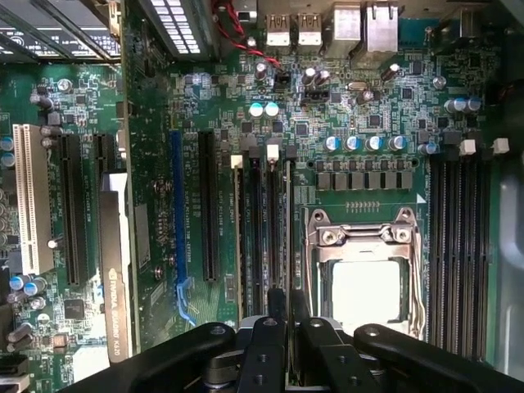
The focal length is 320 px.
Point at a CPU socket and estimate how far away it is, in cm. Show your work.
Position in the image: (367, 278)
Opposite edges: (305, 275), (421, 272)
Size in the image = sqrt((421 - 305)^2 + (275 - 272)^2) = 116 px
Real size: about 7.3 cm
Distance from the camera = focal length * real size / size in the image = 320 * 7.3 / 116 = 20.1 cm
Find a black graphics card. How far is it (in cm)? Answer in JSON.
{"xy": [117, 270], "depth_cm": 13.1}
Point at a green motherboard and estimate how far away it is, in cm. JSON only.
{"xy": [368, 123], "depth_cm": 20.0}
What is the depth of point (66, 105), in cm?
19.2
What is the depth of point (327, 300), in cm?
20.0
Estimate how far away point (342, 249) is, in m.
0.20
